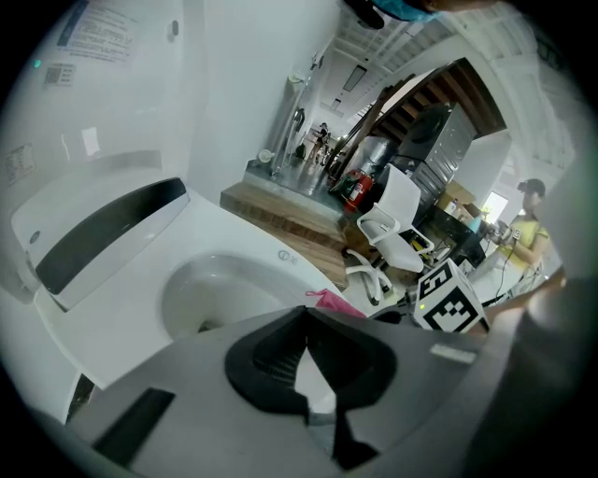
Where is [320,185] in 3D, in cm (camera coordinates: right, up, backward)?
(25.8, 73.7, -191.1)

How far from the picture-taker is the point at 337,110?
347.6 cm

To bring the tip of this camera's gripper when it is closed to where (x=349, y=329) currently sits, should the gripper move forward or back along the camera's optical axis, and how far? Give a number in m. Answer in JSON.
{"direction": "back", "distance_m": 0.042}

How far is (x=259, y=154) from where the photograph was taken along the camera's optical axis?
123.3 centimetres

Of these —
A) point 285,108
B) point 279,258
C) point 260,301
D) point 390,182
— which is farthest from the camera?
point 285,108

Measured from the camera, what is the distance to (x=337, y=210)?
1367 mm

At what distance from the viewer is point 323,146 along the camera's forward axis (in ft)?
13.244

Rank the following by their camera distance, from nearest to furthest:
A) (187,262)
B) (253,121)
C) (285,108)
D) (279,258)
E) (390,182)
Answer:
1. (187,262)
2. (279,258)
3. (253,121)
4. (390,182)
5. (285,108)

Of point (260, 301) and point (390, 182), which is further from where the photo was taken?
point (390, 182)

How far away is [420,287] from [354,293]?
0.980 metres

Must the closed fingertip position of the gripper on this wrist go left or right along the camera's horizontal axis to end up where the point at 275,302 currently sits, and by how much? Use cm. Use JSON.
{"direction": "left", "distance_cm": 8.2}

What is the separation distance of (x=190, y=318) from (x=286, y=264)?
1.047ft

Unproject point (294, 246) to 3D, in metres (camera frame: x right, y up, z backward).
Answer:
(-0.047, -0.058, -0.956)

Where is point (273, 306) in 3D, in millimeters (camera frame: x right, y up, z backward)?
(-81, -198, -374)

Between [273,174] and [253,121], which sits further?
[273,174]

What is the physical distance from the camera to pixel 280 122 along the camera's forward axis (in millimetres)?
1366

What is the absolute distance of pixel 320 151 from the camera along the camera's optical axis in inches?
160.59

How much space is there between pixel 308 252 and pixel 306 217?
1.081 ft

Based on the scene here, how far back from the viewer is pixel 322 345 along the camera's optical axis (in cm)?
8.3

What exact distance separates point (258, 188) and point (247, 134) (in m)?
0.464

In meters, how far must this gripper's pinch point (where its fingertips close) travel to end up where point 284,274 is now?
0.207

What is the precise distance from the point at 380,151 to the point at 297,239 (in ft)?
6.103

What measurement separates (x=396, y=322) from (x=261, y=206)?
3.232ft

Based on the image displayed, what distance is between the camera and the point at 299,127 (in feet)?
4.536

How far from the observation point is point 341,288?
34.73 inches

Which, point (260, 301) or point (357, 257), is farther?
point (357, 257)

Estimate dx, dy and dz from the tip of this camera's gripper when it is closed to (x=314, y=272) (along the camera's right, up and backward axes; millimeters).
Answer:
(23, -30, -221)
